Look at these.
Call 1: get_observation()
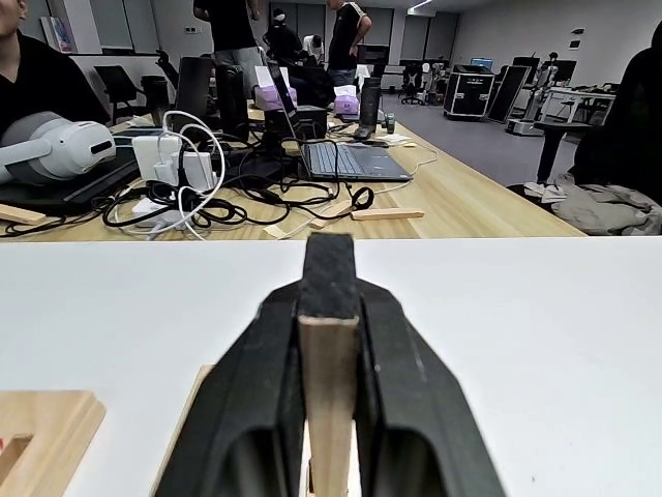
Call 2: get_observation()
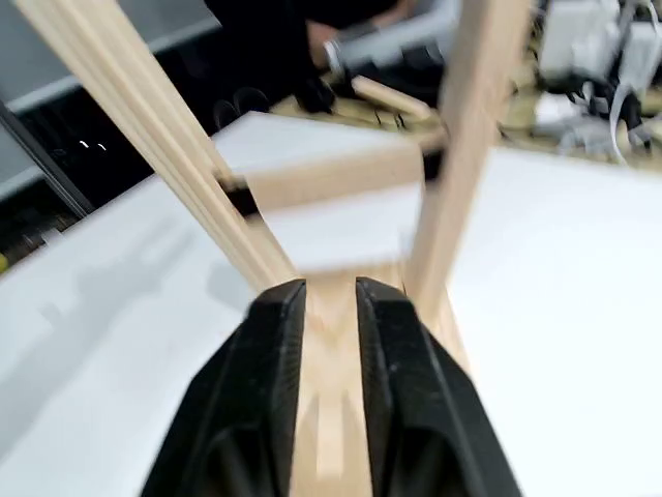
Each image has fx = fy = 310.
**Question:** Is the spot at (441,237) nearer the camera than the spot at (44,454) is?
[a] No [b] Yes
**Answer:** b

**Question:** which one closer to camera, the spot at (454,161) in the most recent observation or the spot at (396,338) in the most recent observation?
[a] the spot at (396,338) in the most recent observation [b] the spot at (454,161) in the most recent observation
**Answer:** a

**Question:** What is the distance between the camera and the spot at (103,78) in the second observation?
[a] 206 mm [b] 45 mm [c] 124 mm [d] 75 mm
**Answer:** c

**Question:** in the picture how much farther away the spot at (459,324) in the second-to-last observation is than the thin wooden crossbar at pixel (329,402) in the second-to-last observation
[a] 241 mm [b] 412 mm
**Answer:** a

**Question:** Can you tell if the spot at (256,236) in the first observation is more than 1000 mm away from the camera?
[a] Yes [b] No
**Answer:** b

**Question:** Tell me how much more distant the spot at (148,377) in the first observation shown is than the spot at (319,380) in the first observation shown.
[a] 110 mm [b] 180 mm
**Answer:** b

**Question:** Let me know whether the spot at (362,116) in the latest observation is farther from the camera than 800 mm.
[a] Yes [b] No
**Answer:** b

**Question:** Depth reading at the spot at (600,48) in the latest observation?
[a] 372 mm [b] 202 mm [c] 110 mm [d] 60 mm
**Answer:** a

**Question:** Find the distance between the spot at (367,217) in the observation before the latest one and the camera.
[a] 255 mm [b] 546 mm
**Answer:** b

